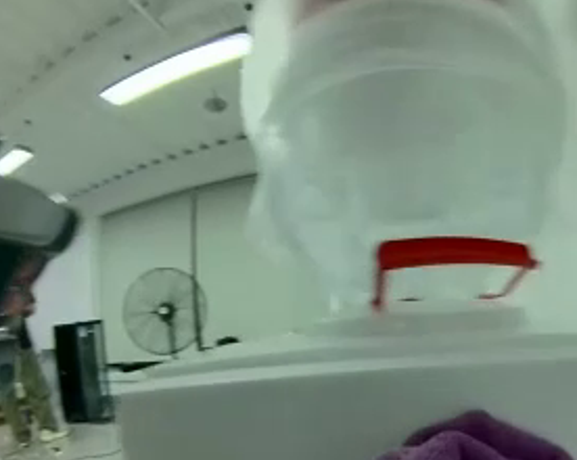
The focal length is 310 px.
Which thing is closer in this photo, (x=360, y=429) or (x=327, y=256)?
(x=360, y=429)

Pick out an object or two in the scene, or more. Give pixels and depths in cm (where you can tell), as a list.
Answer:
- purple cloth [473,458]
- large clear bottle [412,116]
- fan [164,312]: 307.0 cm

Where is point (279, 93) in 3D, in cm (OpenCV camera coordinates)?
(-1.1, -9.9, 24.5)

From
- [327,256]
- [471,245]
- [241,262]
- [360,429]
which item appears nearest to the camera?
[360,429]

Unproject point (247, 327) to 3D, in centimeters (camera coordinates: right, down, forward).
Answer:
(-50.2, 106.9, 366.0)

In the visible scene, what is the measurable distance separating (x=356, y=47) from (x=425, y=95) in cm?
5.4

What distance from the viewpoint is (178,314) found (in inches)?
121.97

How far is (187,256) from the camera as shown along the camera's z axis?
4194 millimetres

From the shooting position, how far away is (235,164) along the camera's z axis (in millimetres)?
4053

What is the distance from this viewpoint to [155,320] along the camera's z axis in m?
3.029

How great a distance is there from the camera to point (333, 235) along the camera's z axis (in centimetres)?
24.9

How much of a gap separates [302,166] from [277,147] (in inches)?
1.33

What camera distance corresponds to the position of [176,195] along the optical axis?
4.475 meters

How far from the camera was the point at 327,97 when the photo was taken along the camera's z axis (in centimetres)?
21.5

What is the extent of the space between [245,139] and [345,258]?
397.4cm

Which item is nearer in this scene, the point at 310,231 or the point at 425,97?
the point at 425,97

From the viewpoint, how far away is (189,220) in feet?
14.122

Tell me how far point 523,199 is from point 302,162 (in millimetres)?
164
